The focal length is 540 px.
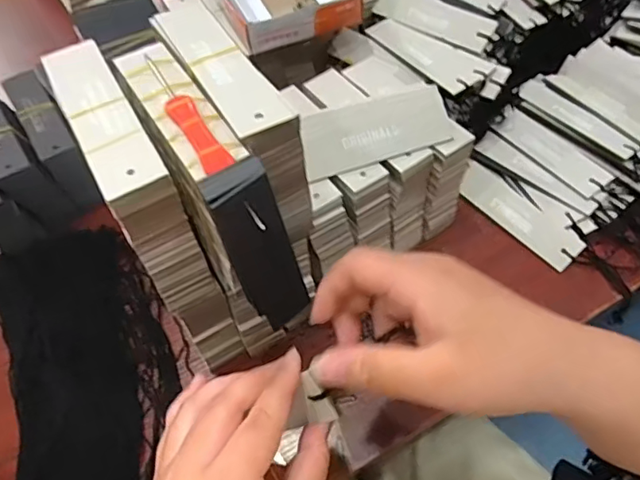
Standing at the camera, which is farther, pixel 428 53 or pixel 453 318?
pixel 428 53

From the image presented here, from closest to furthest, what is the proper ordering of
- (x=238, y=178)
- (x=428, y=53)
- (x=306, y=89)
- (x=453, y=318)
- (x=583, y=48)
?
(x=453, y=318), (x=238, y=178), (x=306, y=89), (x=428, y=53), (x=583, y=48)

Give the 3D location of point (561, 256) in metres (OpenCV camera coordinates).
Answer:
(0.210, 0.014, 0.460)

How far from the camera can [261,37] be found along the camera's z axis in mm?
465

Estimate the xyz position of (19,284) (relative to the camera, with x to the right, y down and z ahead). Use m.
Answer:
(-0.253, 0.037, 0.467)

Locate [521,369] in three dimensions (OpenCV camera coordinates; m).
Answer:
(0.085, 0.054, 0.224)

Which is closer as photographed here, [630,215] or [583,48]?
[630,215]

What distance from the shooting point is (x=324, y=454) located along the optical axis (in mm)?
283

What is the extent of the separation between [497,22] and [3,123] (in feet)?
1.536

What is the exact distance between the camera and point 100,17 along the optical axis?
2.422ft

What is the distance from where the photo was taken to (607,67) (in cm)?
54.0

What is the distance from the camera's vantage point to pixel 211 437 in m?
0.257

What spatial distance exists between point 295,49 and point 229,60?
241mm

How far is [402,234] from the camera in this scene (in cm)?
46.1

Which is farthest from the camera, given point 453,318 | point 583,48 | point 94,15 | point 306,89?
point 94,15

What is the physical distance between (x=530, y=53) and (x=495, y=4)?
0.064m

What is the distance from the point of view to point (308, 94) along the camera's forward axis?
45.0cm

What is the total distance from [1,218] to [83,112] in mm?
223

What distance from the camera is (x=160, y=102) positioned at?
0.305 meters

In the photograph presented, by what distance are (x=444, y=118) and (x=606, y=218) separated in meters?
0.185

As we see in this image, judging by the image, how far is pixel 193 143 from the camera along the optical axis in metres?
0.284

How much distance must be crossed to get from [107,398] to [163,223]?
20.2 cm

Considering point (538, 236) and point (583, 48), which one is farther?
point (583, 48)
